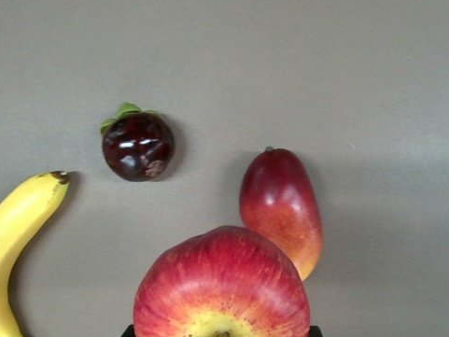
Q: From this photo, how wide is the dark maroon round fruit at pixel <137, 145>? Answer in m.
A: 0.058 meters
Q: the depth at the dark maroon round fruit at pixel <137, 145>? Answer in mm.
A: 292 millimeters
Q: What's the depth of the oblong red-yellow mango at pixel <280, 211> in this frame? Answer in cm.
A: 29.2 centimeters
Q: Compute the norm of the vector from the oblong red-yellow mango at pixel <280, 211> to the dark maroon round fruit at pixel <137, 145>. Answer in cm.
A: 12.7 centimeters
